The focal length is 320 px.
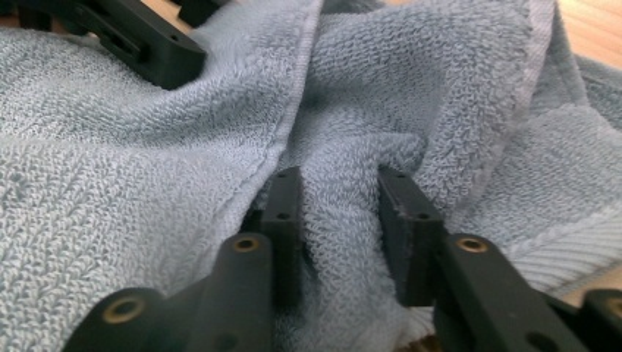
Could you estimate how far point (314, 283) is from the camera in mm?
87

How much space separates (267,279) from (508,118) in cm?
8.6

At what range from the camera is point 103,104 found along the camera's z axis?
12.9cm

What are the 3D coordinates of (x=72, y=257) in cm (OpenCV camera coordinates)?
(-6.5, 2.2, 8.6)

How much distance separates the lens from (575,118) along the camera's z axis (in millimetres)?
122

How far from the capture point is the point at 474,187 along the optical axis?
10.2cm

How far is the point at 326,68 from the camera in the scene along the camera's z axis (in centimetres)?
12.3

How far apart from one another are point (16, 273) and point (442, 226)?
108 millimetres

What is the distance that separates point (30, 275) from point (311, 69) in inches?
4.26

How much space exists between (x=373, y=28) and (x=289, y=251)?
84 mm

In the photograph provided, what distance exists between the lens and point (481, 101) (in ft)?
0.320

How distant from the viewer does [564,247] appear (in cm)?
9.2

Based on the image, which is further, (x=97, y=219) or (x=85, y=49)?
(x=85, y=49)

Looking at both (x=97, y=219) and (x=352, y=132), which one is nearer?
(x=97, y=219)

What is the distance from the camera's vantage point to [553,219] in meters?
0.098

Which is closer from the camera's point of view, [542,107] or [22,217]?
[22,217]

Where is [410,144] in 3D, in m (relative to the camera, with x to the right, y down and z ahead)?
(0.036, -0.011, 0.116)

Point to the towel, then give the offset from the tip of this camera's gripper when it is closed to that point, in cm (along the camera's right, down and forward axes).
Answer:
(147,182), offset (-6.1, -0.4, -1.0)
